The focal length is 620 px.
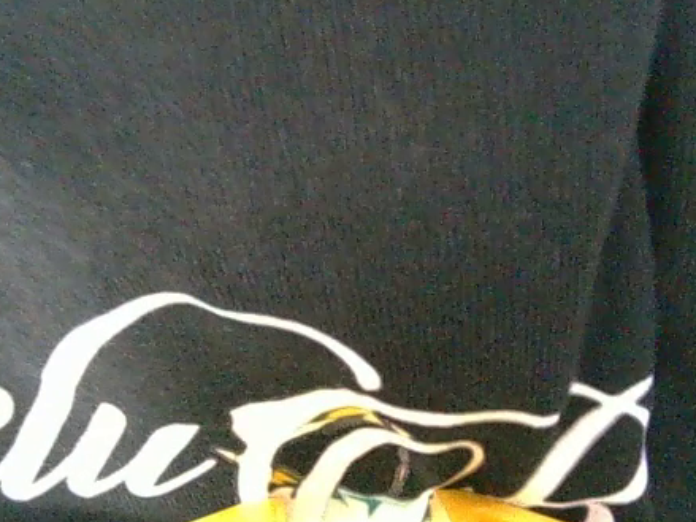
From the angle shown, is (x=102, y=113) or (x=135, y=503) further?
(x=135, y=503)

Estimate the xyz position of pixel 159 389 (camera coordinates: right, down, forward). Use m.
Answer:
(-0.025, 0.017, 0.083)

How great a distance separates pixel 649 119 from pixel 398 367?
42 mm

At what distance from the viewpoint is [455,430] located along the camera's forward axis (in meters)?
0.08

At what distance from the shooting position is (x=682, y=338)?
8.1 cm

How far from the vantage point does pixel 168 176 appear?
70 mm

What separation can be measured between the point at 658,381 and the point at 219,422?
0.06m

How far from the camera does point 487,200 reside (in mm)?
69

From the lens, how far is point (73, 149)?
7.0cm

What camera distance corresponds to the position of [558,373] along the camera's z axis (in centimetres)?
7.7

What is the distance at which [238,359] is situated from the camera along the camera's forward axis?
8.1 centimetres

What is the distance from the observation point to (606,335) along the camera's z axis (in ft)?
0.26

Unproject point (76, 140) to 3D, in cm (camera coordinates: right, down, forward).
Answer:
(-3.0, -1.3, 7.0)

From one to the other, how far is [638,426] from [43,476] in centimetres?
8.5

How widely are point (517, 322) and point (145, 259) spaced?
0.149ft

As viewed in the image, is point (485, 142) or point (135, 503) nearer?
point (485, 142)

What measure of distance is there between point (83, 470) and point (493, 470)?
2.33 inches

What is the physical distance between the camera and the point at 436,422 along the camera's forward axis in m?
0.08

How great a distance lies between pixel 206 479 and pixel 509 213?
0.06 metres

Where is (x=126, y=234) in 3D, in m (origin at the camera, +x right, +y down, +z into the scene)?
(-0.026, -0.003, 0.073)
